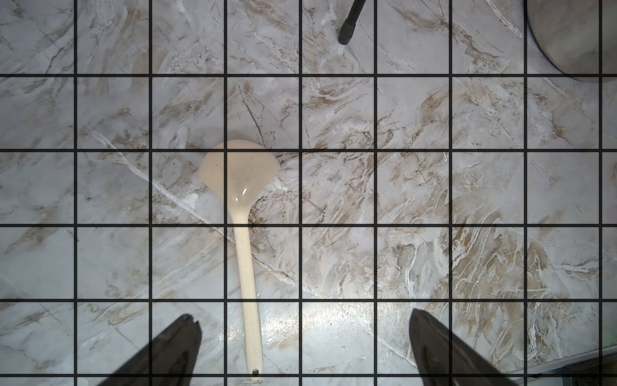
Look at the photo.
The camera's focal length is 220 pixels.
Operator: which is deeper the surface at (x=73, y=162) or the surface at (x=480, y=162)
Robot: the surface at (x=480, y=162)
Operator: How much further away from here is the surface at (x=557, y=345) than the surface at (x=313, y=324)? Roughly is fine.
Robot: ~2 in
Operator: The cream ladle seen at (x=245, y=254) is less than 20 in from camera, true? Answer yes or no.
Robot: yes
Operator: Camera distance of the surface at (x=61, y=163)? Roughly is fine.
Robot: ~10 in
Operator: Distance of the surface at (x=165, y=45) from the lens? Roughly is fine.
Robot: ~11 in
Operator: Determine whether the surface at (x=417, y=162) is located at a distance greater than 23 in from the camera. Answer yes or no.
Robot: no
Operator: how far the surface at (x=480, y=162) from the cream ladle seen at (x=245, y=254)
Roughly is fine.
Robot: ~14 in
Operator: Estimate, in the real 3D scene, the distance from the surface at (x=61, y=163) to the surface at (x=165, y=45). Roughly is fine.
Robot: ~7 in
